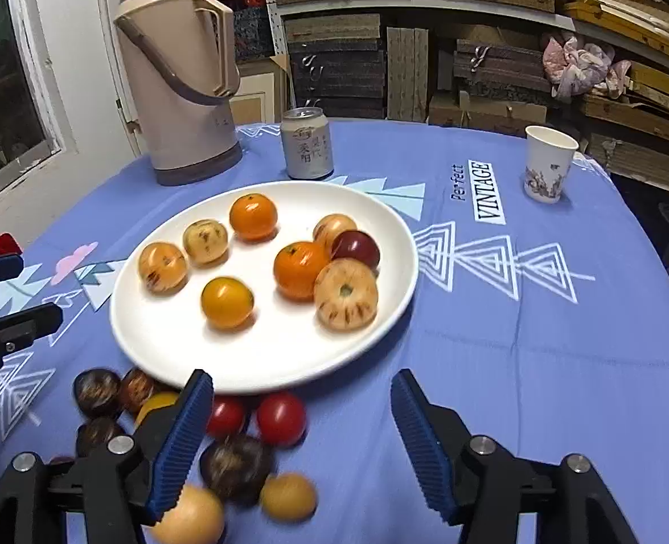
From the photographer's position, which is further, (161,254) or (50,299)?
(50,299)

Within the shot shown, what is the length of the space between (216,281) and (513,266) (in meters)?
0.261

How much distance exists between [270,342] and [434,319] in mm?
125

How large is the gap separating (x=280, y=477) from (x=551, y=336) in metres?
0.221

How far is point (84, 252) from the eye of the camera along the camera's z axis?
0.382m

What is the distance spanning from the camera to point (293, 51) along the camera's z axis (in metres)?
1.241

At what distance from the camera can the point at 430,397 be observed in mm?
210

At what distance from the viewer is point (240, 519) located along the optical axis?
15.4cm

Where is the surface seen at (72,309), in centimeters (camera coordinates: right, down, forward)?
(-27.8, 3.7, 29.5)

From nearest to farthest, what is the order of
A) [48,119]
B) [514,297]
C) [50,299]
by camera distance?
[514,297]
[50,299]
[48,119]

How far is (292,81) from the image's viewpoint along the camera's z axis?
1.325 metres

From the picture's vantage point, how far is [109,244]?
387 mm

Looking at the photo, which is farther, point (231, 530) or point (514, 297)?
point (514, 297)

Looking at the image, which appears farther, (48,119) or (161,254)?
(48,119)

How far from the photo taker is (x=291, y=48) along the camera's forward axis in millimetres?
1234

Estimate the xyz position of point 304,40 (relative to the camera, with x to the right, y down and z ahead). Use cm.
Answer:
(-9.9, -94.8, 119.9)

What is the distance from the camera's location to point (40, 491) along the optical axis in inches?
1.77

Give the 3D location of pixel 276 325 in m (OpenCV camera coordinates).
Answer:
(-0.043, 0.040, 0.257)

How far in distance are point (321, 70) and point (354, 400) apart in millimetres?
1397

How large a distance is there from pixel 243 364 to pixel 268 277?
0.303ft

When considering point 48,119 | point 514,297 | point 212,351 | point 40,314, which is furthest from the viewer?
point 48,119

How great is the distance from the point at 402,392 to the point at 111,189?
0.628 m

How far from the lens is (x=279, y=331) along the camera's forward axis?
252mm
